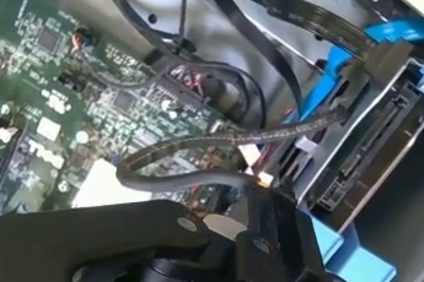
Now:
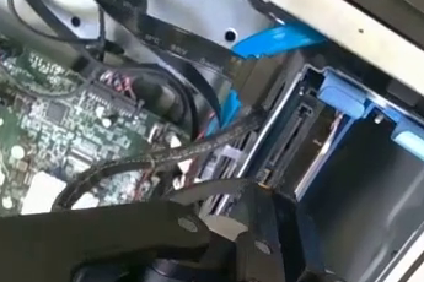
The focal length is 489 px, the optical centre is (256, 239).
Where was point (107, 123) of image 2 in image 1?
[173, 115]
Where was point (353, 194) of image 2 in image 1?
[409, 197]
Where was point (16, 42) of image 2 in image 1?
[96, 32]
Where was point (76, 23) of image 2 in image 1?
[153, 21]
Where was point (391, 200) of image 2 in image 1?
out of view
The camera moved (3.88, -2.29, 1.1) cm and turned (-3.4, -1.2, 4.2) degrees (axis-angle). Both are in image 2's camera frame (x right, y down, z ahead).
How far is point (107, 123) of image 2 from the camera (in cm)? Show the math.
Match in image 1: (173, 115)
Lens distortion: small
Corrected for the turn = (173, 115) rotated by (3.4, 1.2, -4.2) degrees = (172, 90)
Shift in x = 172 - 107 = 65 px
Pixels from centre = 172 - 256 = -84 px
Depth = (focal length × move right - pixels from centre × move ahead) / shift = (489 × 3.88 - (-84) × 1.1) / 65 = (1897.32 - (-92.4)) / 65 = 1989.72 / 65 = 30.6 cm
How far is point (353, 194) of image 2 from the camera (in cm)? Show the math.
Match in image 1: (409, 197)
Lens distortion: small
Corrected for the turn = (409, 197) rotated by (3.4, 1.2, -4.2) degrees = (417, 156)
Shift in x = 417 - 353 = 64 px
Pixels from centre = 417 - 256 = 161 px
Depth = (focal length × move right - pixels from centre × move ahead) / shift = (489 × 3.88 - 161 × 1.1) / 64 = (1897.32 - 177.1) / 64 = 1720.22 / 64 = 26.9 cm
